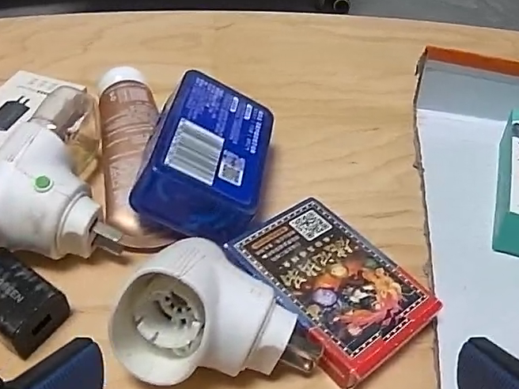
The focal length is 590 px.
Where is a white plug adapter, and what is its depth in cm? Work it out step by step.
Position in the image: (186, 311)
Opposite edges: (110, 318), (276, 303)
Size in pixels = √((276 - 110)² + (318 - 303)²) = 167 px
Actual size ≈ 6.7 cm
Depth = focal length × actual size / size in pixels = 590 × 6.7 / 167 = 23.7 cm
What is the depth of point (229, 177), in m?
0.29
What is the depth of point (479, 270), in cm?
30.0
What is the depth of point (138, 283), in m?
0.22
